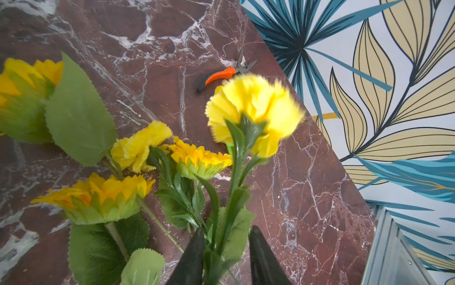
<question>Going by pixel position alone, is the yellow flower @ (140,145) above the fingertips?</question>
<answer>yes</answer>
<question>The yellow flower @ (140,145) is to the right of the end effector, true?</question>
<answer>no</answer>
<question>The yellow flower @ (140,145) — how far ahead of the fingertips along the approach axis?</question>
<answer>9.0 cm</answer>
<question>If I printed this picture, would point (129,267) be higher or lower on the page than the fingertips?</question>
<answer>lower</answer>
